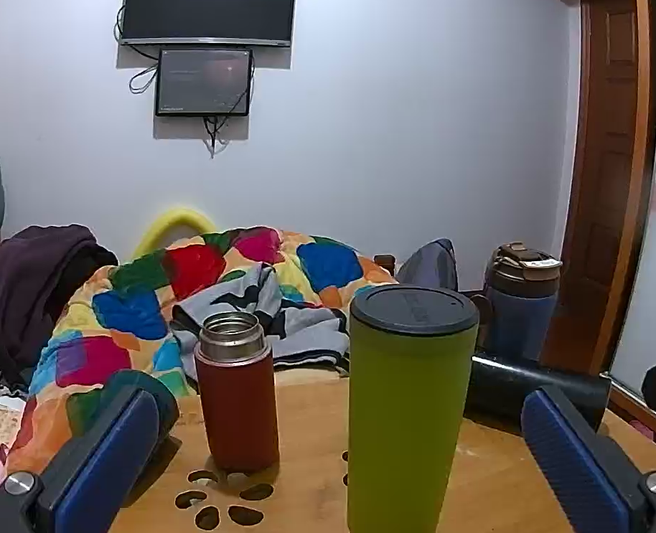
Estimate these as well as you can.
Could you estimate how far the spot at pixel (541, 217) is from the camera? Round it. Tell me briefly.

The camera sees the spot at pixel (541, 217) at a depth of 244 cm.

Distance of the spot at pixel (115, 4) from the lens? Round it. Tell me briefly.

The depth of the spot at pixel (115, 4) is 150 cm.

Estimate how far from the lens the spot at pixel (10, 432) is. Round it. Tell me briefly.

The range from the camera to the spot at pixel (10, 432) is 59 cm.

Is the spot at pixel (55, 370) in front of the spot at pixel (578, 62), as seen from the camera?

Yep

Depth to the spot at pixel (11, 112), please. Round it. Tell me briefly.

The camera is separated from the spot at pixel (11, 112) by 149 cm.

